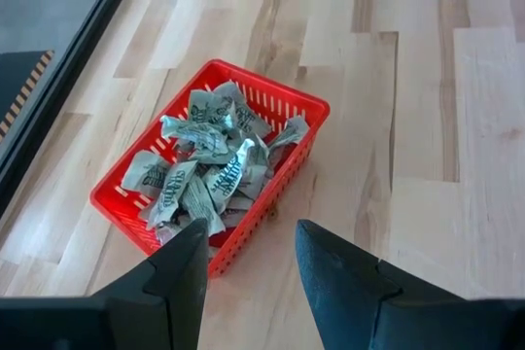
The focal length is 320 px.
Q1. What gripper opening do I need for the crinkled packet at (145, 176) (inches)? Digits only.
A1. 1

Q2. What's the depth to the red basket at (276, 101) (inches)? Digits only.
A2. 9

Q3. How far off is the crinkled packet at (145, 176) from whoever took this picture (inches)? Digits only.
A3. 9

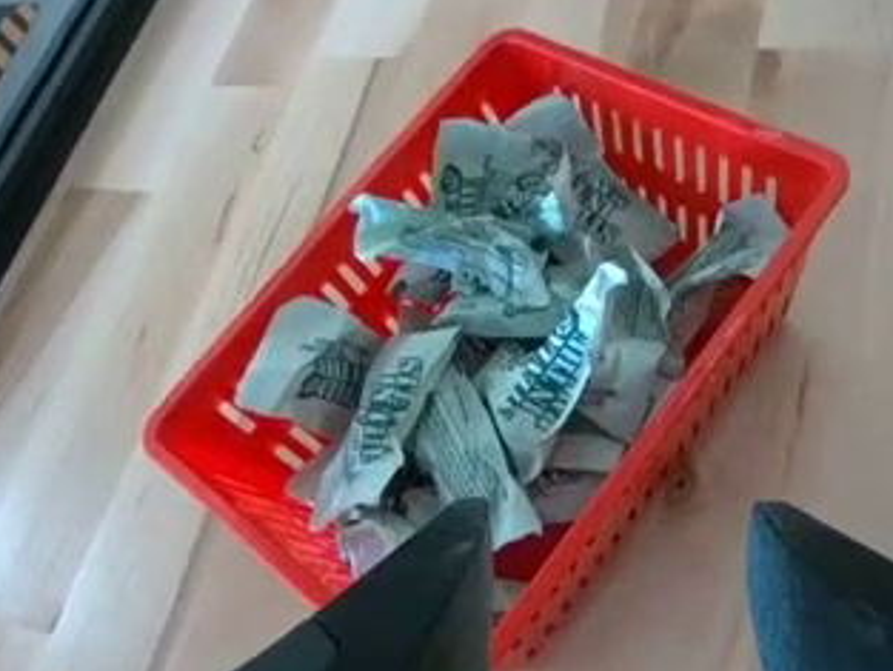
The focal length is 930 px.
Q4. What's the depth to the red basket at (697, 155) (inches)? Digits only.
A4. 9

Q5. How far off is the crinkled packet at (318, 346) from whoever took this picture (inches)? Digits only.
A5. 9

